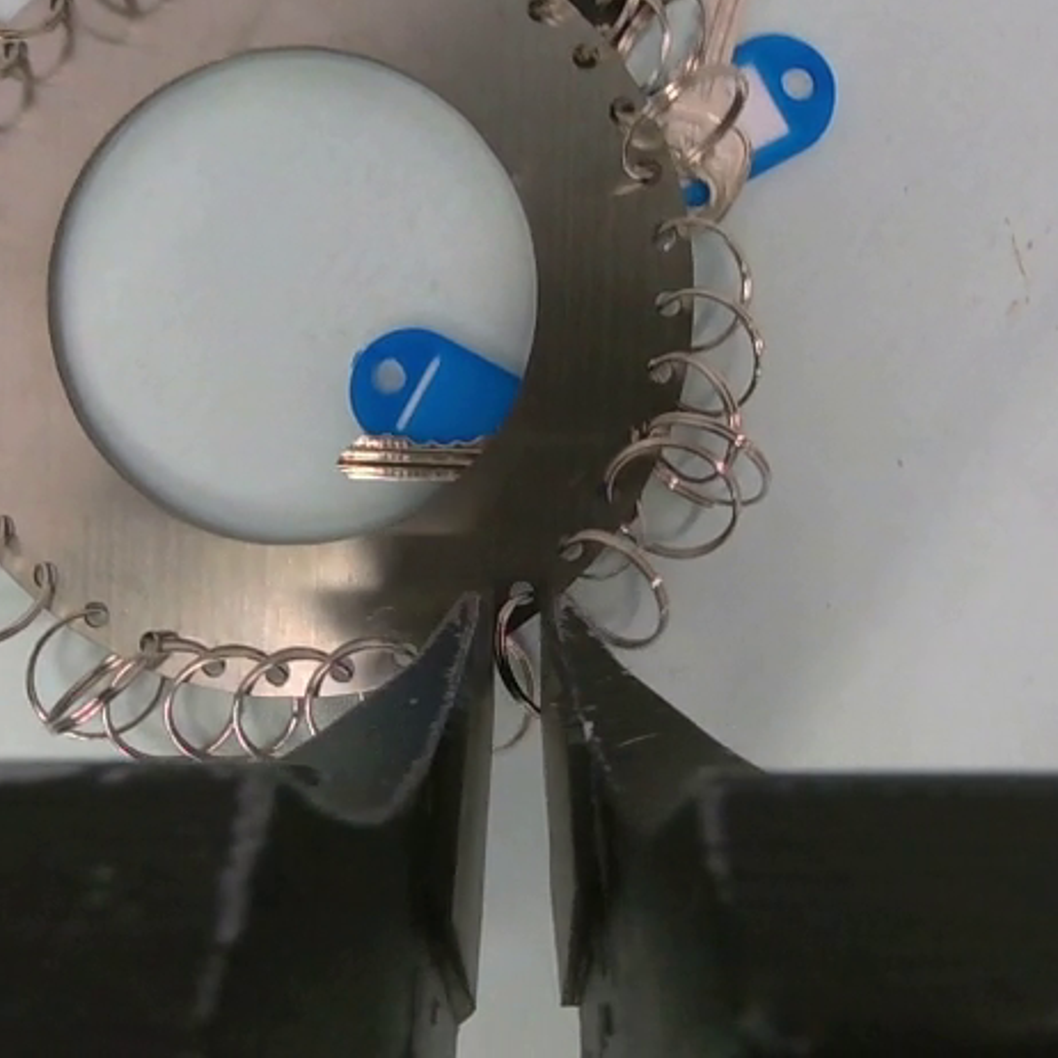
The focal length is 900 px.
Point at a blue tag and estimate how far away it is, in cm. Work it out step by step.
Pixel: (424, 388)
Edge pixels: (351, 374), (514, 399)
Apparent size = √((514 - 351)² + (399 - 374)²) = 165 px
Real size ≈ 2.9 cm
Distance = focal length · real size / apparent size = 900 · 2.9 / 165 = 15.8 cm
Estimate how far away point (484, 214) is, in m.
0.16
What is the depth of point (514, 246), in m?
0.16
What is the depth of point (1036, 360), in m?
0.17
